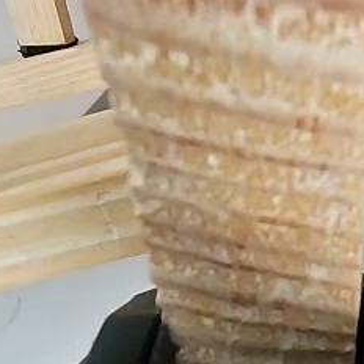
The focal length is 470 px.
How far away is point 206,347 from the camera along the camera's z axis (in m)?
0.072

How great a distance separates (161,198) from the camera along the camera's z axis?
0.065m

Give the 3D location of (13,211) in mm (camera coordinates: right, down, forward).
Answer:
(-35, 7, 106)

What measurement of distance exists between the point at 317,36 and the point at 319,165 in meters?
0.015

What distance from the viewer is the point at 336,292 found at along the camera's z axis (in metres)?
0.064

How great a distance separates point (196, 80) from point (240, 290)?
29mm

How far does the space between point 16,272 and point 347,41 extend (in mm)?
89

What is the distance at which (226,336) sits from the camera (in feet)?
0.231

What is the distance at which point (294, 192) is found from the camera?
0.201ft

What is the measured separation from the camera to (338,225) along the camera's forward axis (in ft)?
0.201

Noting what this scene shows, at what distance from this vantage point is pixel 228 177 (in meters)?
0.062

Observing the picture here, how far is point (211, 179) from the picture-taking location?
63mm

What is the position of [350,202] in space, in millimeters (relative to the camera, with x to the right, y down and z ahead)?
(22, 3, 60)

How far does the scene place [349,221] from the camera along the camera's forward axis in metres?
0.061

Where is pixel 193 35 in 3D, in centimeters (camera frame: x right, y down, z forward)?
(0.2, -1.7, 5.8)
